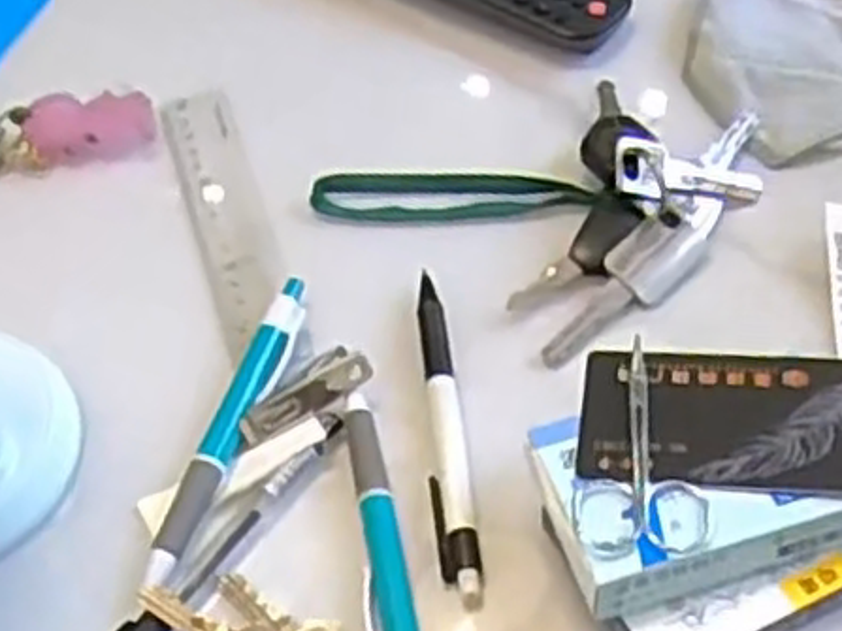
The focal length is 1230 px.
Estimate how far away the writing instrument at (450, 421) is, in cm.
41.4
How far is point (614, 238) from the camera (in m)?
0.460
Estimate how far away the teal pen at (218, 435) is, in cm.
41.7
